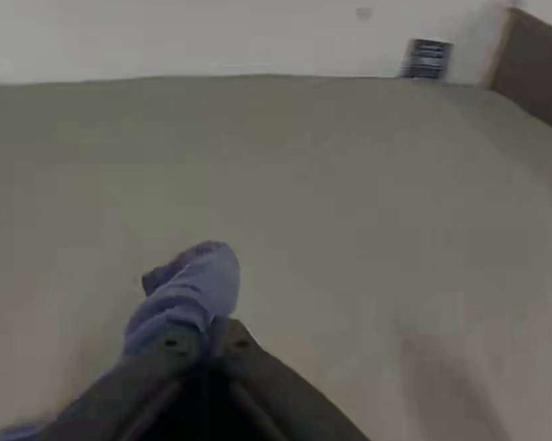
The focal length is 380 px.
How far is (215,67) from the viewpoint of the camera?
3.226 feet

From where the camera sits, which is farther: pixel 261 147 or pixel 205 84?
pixel 205 84

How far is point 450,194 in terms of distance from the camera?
27.64 inches

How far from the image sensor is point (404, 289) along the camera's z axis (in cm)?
52.4

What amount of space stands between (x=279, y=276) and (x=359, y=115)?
0.540 metres

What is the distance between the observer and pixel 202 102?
83.0 cm

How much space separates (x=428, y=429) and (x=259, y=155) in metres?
0.526

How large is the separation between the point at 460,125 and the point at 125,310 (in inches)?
36.61

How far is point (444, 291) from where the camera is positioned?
0.533 m

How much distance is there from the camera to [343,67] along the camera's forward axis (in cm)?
111.2

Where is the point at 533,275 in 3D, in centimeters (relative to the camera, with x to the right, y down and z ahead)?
(46.1, 11.0, 58.4)

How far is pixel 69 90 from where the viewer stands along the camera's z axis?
0.798 m

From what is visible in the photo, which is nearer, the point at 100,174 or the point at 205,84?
the point at 100,174

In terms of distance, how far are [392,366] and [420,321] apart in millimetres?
85

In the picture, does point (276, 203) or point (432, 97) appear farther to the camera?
point (432, 97)

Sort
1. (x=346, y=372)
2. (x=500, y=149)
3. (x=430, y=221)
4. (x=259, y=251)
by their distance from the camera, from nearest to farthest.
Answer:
(x=346, y=372), (x=259, y=251), (x=430, y=221), (x=500, y=149)

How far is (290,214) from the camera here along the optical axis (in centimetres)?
59.5

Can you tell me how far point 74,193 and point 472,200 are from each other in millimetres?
731

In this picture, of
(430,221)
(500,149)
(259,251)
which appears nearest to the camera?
(259,251)

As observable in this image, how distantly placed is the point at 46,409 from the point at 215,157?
0.495m

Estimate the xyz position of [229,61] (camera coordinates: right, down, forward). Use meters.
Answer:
(-0.122, -0.444, 0.984)

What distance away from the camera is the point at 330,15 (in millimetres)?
976

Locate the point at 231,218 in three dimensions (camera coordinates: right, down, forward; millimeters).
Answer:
(-66, -3, 568)
